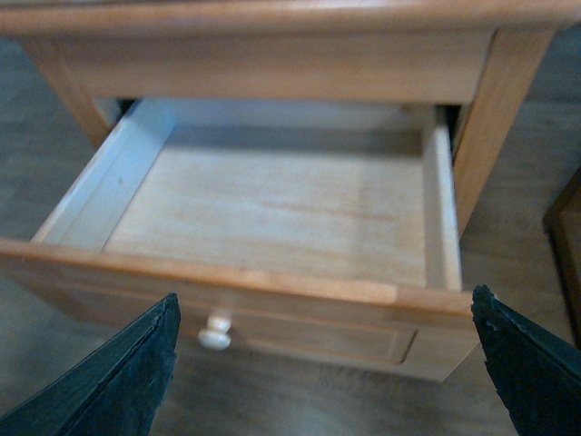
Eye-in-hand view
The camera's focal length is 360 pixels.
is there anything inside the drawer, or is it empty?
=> it's empty
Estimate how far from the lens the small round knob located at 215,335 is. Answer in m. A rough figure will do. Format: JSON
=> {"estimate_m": 0.27}
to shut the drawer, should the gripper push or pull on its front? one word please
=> push
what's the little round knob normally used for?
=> it's for gripping so you can pull the drawer out.
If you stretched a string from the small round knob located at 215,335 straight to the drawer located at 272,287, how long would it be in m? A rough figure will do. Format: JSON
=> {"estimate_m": 0.08}
